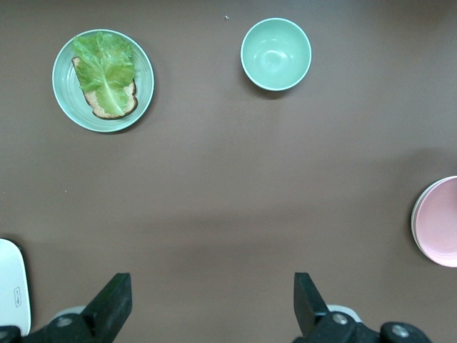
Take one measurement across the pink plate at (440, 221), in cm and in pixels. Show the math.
Physical span ≈ 16.7 cm
Opposite edges: (433, 183), (433, 261)
Span in the image = 261 − 183 = 78 px
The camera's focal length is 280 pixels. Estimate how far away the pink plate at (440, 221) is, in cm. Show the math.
Depth = focal length × physical span ÷ span in the image = 280 × 16.7 ÷ 78 = 59.9 cm
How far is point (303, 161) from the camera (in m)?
0.590
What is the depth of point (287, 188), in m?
0.594
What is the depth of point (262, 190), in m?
0.593
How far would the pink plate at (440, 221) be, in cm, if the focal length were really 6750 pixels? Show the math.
Depth = focal length × physical span ÷ span in the image = 6750 × 16.7 ÷ 78 = 1445.2 cm
